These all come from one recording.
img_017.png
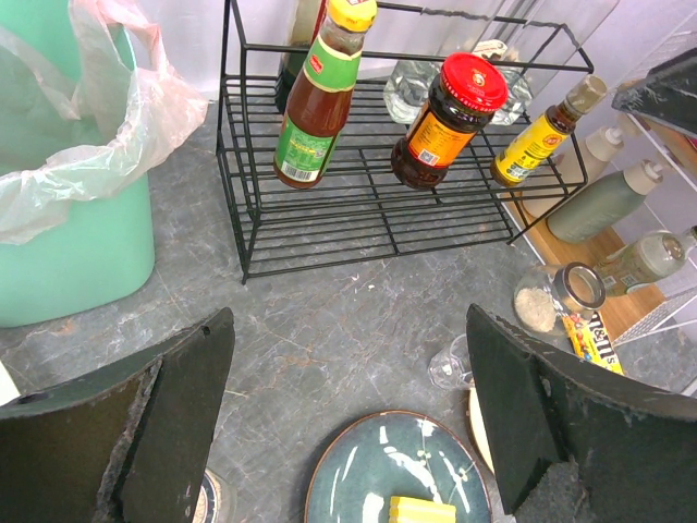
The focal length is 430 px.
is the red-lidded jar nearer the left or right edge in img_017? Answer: right
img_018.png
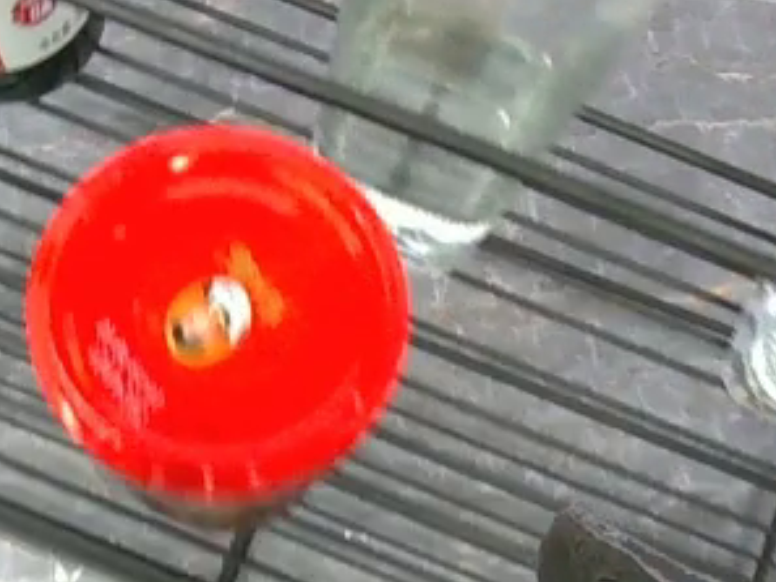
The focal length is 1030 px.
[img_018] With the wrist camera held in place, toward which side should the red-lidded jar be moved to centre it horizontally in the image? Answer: right
